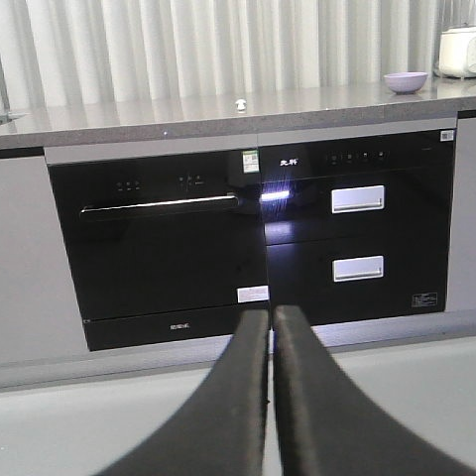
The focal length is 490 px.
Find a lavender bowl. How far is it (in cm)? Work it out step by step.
Location: (403, 83)
Endpoints: (386, 83), (423, 83)
Apparent size = 423 - 386 = 37 px
Real size ≈ 11.2 cm
Depth = focal length * real size / apparent size = 490 * 11.2 / 37 = 148.3 cm
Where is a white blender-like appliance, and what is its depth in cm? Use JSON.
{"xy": [471, 39], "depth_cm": 175.6}
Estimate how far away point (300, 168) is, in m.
1.438
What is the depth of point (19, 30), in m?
1.829
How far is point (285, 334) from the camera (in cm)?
10.2
